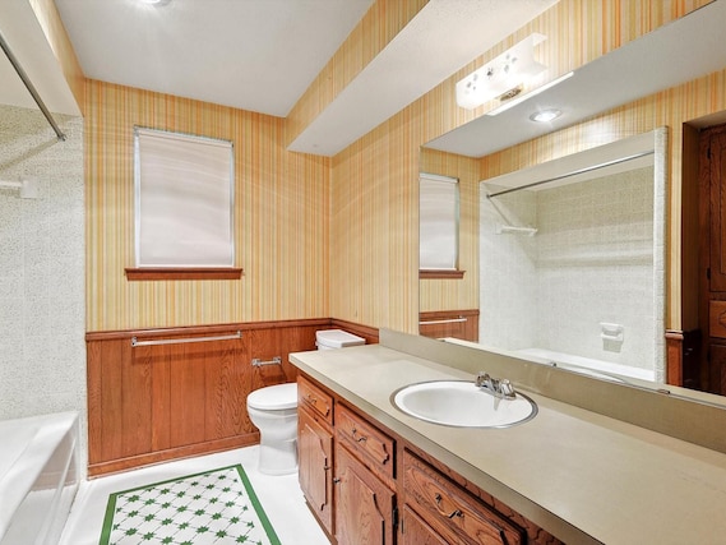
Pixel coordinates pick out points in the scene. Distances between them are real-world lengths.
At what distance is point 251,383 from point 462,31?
256 cm

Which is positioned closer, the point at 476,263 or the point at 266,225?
the point at 476,263

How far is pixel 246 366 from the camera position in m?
2.88

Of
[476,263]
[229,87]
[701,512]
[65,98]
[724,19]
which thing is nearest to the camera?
[701,512]

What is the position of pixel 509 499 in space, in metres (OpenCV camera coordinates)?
(0.31, 0.48, 0.82)

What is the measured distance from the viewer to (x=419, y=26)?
150 centimetres

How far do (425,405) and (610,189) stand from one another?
39.2 inches

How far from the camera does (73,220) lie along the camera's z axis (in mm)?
2371

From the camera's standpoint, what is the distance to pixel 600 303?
1.30 metres

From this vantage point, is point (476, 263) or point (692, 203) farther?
point (476, 263)

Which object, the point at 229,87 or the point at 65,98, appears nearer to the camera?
the point at 65,98

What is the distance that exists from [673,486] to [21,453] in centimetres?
255

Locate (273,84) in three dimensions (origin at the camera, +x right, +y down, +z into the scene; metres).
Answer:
(-0.57, -1.21, 2.50)

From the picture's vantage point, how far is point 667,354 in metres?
1.11

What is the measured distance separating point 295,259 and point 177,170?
1035mm

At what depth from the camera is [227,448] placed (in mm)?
2809

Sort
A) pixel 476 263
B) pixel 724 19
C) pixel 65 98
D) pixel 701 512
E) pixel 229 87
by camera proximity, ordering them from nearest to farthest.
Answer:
pixel 701 512
pixel 724 19
pixel 476 263
pixel 65 98
pixel 229 87

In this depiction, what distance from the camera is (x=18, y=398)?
2269mm

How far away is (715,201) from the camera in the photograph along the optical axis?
100 cm

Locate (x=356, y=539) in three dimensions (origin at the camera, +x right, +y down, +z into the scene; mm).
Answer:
(-24, 1049, 1526)

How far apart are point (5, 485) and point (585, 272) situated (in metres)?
2.37

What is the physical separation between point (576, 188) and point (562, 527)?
1.08 meters

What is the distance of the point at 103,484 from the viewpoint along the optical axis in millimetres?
2377
